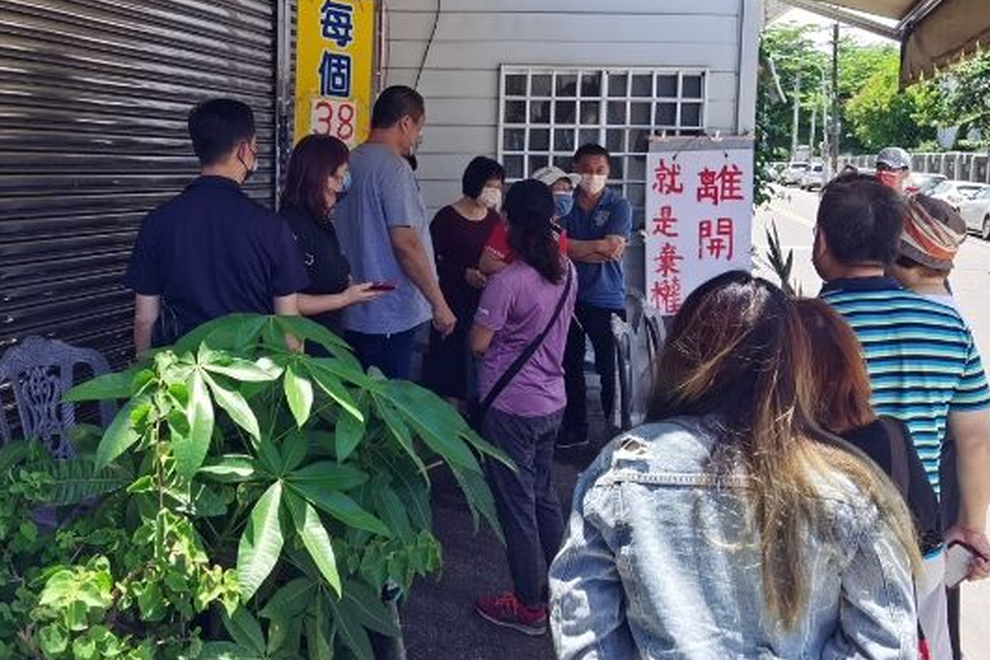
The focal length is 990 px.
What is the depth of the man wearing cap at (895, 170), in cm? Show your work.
Opposite edges: (900, 147), (901, 195)
Actual span ≈ 26.8 cm
Apparent span = √((901 − 900)² + (195 − 147)²) = 48 px
Distance from the camera = focal length × actual span / apparent span = 990 × 26.8 / 48 = 552.8 cm
